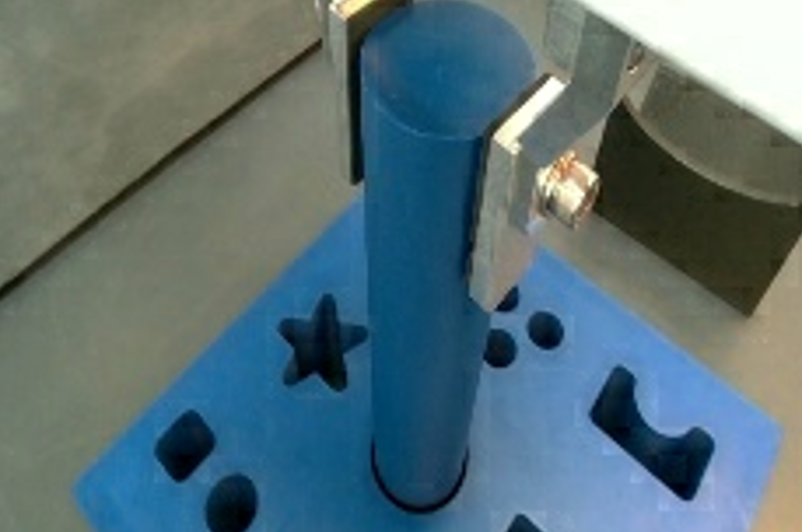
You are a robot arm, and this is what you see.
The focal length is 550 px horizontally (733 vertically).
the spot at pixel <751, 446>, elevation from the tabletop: 5.0 centimeters
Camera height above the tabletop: 27.0 centimeters
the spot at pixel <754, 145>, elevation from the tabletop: 2.2 centimeters
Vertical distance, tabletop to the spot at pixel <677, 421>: 5.0 centimeters
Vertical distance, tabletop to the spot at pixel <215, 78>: 2.0 centimeters
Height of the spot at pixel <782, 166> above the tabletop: 2.2 centimeters
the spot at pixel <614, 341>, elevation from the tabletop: 5.0 centimeters
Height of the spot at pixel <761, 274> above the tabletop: 2.5 centimeters
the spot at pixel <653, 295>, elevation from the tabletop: 0.0 centimeters
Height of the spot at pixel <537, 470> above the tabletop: 5.0 centimeters
